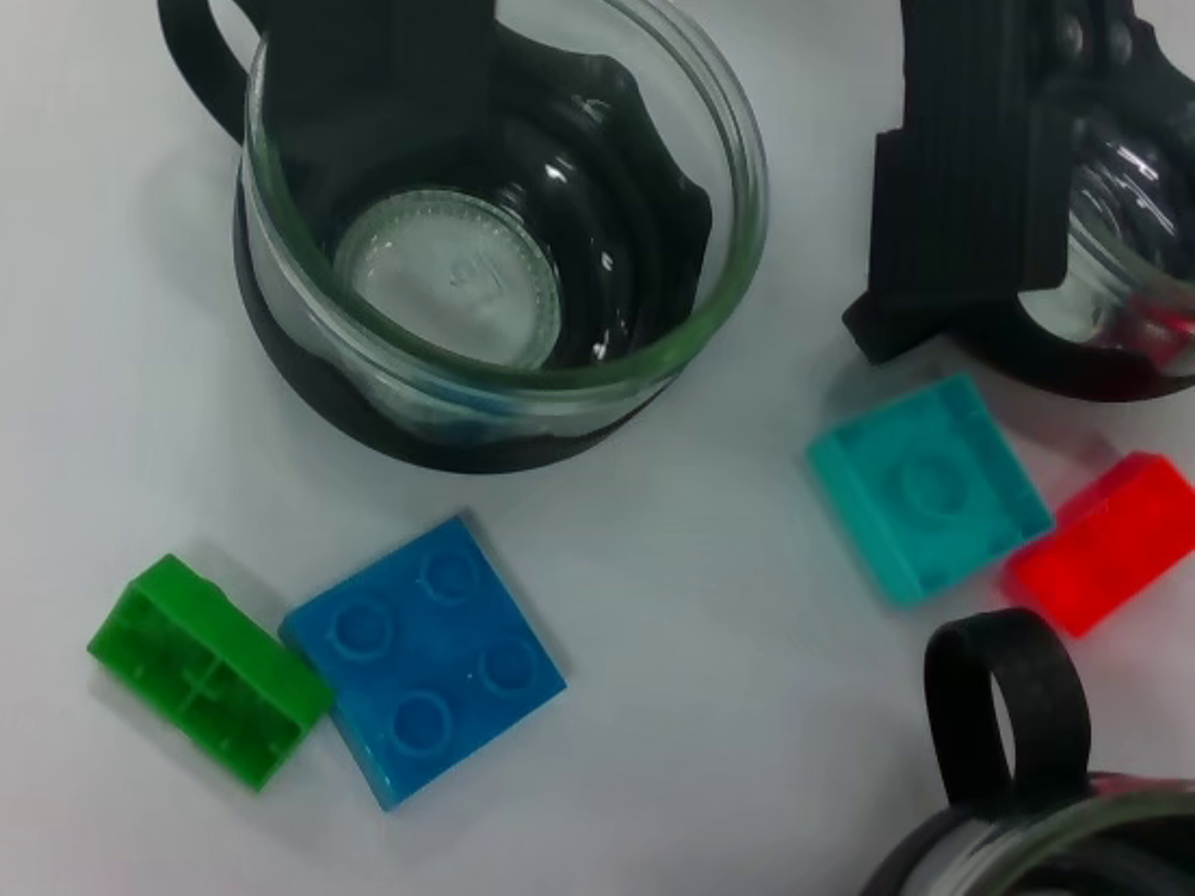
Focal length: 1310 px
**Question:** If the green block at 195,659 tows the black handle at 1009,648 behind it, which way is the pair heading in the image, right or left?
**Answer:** left

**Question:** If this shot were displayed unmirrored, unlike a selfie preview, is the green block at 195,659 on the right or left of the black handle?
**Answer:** left

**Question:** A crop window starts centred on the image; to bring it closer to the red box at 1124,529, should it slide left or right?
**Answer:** right

